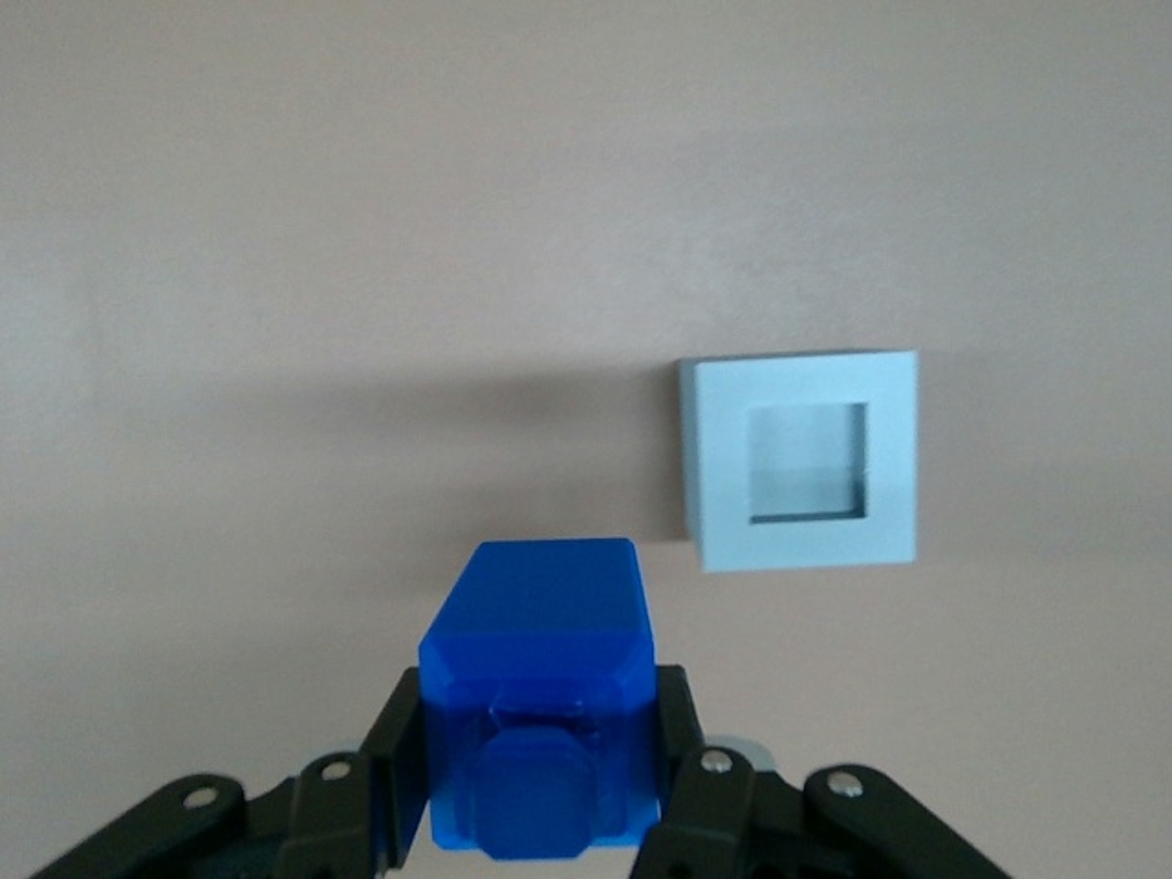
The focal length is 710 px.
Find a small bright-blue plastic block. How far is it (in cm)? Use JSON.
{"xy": [539, 649], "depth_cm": 13.7}
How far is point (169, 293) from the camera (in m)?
0.368
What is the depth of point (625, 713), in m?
0.133
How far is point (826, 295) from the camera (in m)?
0.361
